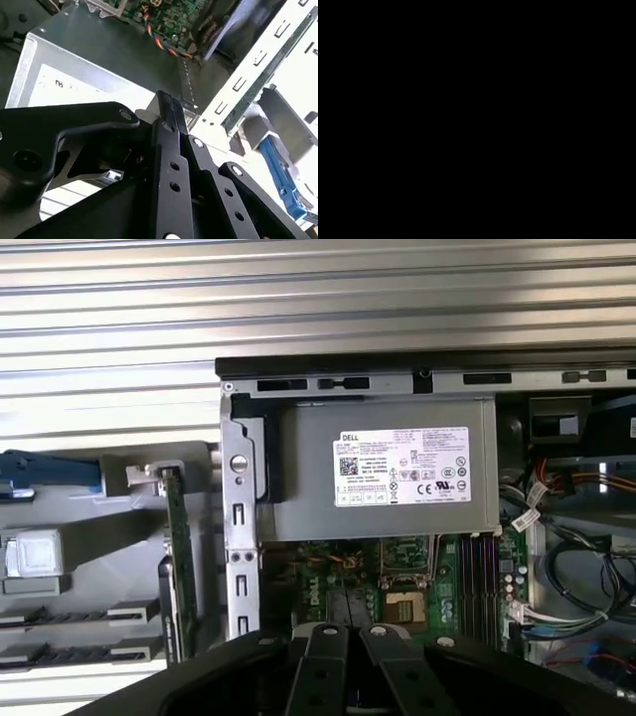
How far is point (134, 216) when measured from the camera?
74mm

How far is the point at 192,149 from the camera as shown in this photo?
11.4 centimetres

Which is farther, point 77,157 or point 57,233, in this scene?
point 77,157

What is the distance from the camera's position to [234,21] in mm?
190

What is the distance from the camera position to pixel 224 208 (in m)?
0.08

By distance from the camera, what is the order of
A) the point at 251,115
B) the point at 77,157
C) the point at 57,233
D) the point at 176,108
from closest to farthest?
1. the point at 57,233
2. the point at 77,157
3. the point at 176,108
4. the point at 251,115

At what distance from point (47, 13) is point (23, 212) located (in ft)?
1.04

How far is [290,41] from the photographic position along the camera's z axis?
282 millimetres

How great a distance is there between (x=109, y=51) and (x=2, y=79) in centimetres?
14.6

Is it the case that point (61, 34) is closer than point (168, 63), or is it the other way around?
point (61, 34)

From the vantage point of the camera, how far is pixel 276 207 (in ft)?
0.33

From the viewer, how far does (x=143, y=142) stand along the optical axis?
0.11 metres

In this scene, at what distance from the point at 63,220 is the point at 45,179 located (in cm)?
1.1

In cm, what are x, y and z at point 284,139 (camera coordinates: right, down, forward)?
(13.7, 2.2, 31.1)

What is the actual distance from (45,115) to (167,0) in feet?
0.85

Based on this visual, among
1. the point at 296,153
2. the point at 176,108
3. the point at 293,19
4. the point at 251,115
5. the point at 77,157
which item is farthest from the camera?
the point at 251,115

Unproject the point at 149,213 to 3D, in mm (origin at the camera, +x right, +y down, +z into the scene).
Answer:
(-2, 23, 69)

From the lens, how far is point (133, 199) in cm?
8.0

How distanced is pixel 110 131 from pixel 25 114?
0.03 metres

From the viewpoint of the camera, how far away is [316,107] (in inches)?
15.65

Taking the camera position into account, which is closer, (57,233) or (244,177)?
(57,233)

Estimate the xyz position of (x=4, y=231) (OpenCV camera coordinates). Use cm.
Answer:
(-3.4, 2.4, 6.0)

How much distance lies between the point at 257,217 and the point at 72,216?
0.07 metres
